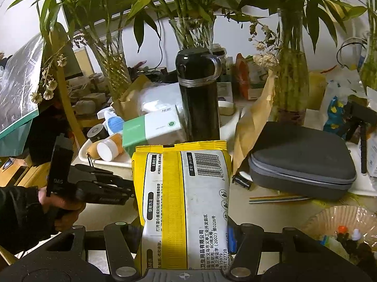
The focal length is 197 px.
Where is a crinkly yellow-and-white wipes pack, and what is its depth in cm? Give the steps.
Pixel: (184, 196)
Edges: (138, 207), (228, 205)
Apparent size = √((228 - 138)² + (207 - 205)²) = 90 px
True size ≈ 5.3 cm
Depth = focal length · true size / apparent size = 197 · 5.3 / 90 = 11.6 cm
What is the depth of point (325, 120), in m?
0.383
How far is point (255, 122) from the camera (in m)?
0.337
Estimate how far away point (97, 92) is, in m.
1.000
